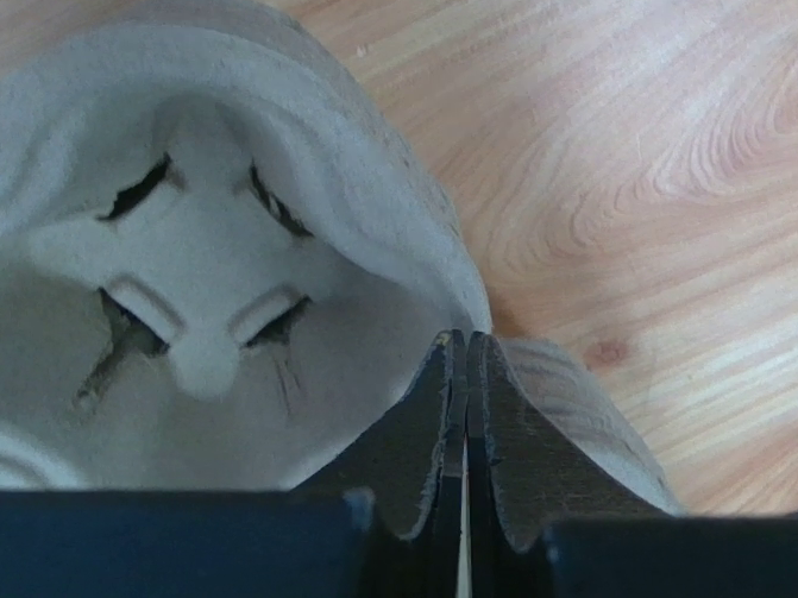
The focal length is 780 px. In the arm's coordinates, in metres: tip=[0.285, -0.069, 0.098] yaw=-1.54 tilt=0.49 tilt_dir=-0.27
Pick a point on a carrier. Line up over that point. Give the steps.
Carrier: at (57, 270)
Spot straight below the gripper: (424, 203)
Error right in the picture ≈ -0.084 m
Error up in the picture ≈ 0.009 m (measured parallel to the ground, though from here the point appears below the landing spot)
Picture right, in the arm's axes = (cos(yaw), sin(yaw)) = (cos(-1.54), sin(-1.54)) = (0.031, -1.000)
Picture up, in the arm's axes = (-sin(yaw), cos(yaw)) = (1.000, 0.031)
Move = error right × picture right + error up × picture up = -0.084 × (0.031, -1.000) + 0.009 × (1.000, 0.031) = (0.006, 0.084) m
Goal = tip + move = (0.285, -0.069) + (0.006, 0.084) = (0.291, 0.015) m
Length of the move = √(0.006² + 0.084²) = 0.084 m
Lined up to begin with (within 0.02 m)? 0.084 ≥ 0.02, so no
